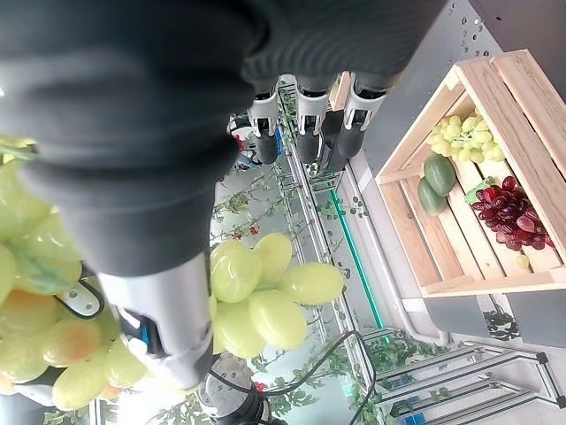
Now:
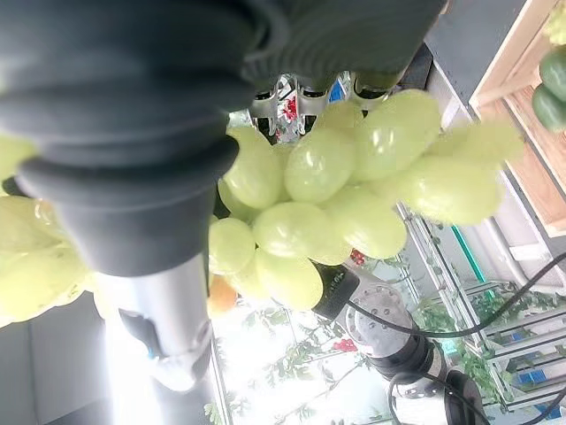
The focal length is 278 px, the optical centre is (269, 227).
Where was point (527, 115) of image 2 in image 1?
[414, 198]
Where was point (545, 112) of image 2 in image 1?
[425, 198]
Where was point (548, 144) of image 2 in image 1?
[426, 223]
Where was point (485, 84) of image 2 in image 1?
[387, 167]
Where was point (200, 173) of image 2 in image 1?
on the gripper
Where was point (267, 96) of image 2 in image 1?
on the gripper
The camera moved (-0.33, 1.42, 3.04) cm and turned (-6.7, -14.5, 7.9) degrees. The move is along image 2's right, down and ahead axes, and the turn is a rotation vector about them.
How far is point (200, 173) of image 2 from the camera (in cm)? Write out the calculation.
Same point in image 1: it moves with the camera, so can't triangulate
Depth by eye ≈ 5.5 cm
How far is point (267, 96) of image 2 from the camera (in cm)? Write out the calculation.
Same point in image 1: it moves with the camera, so can't triangulate
Depth by eye ≈ 14.0 cm
